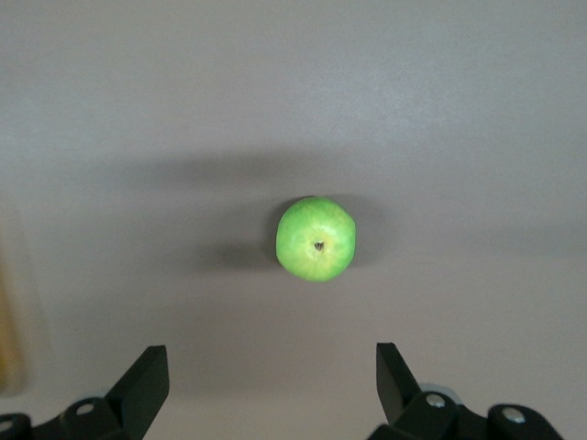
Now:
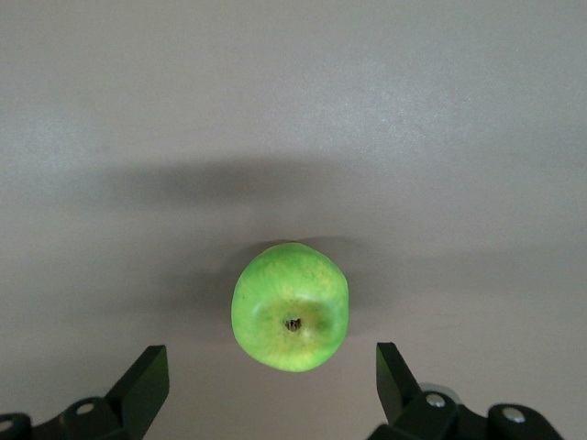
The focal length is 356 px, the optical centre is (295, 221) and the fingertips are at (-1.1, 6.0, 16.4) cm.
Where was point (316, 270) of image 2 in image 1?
[335, 212]
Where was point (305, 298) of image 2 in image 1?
[328, 228]
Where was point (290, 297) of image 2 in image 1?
[318, 227]
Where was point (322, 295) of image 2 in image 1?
[338, 227]
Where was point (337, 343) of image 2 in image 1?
[347, 260]
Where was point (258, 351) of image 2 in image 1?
[295, 264]
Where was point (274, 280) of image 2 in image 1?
[308, 216]
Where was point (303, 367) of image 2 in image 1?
[324, 275]
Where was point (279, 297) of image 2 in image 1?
[310, 227]
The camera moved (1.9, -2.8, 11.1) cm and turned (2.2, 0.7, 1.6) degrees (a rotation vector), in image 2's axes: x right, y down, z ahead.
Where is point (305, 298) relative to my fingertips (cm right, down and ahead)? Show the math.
In image 1: (328, 228)
Lens distortion: small
Corrected for the turn = (328, 228) rotated by (-2.2, -0.7, -1.6) degrees = (324, 241)
Shift in y = 241 - 298 = -57 px
Pixels from centre = 241 - 221 = 20 px
Depth = (focal length * move down - pixels from centre * move ahead) / shift = (356 * (-2.8) - 20 * 11.1) / (-57) = (-996.8 - 222) / (-57) = -1218.8 / (-57) = 21.4 cm
Right of the camera = (x - centre x) * depth / focal length = (305 - 295) * 21.4 / 356 = 0.6 cm
Down from the camera = (y - centre y) * depth / focal length = (298 - 221) * 21.4 / 356 = 4.6 cm
Offset = (right, down, depth) - fingertips = (0.6, 4.6, 21.4) - (-1.1, 6.0, 16.4) = (1.7, -1.4, 5.0) cm
Is that point where the fingertips would close? no
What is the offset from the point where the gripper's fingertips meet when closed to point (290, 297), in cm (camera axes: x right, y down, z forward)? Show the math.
In image 1: (318, 227)
Lens distortion: small
Corrected for the turn = (318, 227) rotated by (-2.2, -0.7, -1.6) degrees = (314, 240)
Shift in y = 240 - 297 = -57 px
Pixels from centre = 240 - 221 = 19 px
Depth = (focal length * move down - pixels from centre * move ahead) / shift = (356 * (-2.8) - 19 * 11.1) / (-57) = (-996.8 - 210.9) / (-57) = -1207.7 / (-57) = 21.2 cm
Right of the camera = (x - centre x) * depth / focal length = (290 - 295) * 21.2 / 356 = -0.3 cm
Down from the camera = (y - centre y) * depth / focal length = (297 - 221) * 21.2 / 356 = 4.5 cm
Offset = (right, down, depth) - fingertips = (-0.3, 4.5, 21.2) - (-1.1, 6.0, 16.4) = (0.8, -1.5, 4.8) cm
Is that point where the fingertips would close? no
